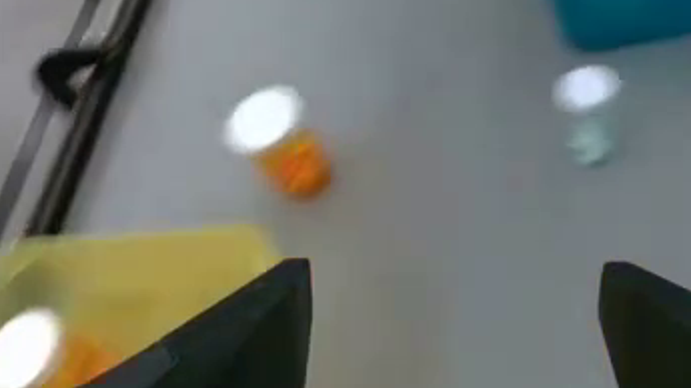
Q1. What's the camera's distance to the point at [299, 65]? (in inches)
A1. 20.3

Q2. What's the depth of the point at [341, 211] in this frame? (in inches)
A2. 17.0

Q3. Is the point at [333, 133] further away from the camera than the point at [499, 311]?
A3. yes

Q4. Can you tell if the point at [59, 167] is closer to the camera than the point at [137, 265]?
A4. no

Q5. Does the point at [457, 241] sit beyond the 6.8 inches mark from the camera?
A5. yes

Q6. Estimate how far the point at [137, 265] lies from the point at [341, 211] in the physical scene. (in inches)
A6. 5.2

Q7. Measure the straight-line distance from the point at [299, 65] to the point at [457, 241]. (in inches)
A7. 8.2

